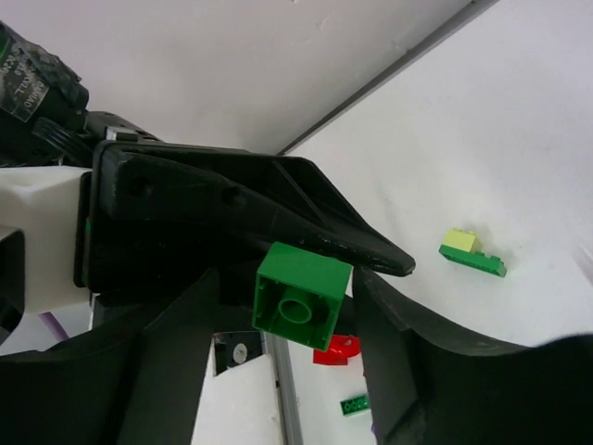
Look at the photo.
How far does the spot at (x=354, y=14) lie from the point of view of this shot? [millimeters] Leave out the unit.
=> 579
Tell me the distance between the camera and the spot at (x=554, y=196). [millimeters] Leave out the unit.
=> 377
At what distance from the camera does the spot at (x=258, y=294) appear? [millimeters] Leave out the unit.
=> 135
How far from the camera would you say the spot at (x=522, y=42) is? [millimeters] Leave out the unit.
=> 462
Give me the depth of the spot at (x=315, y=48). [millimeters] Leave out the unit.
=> 614
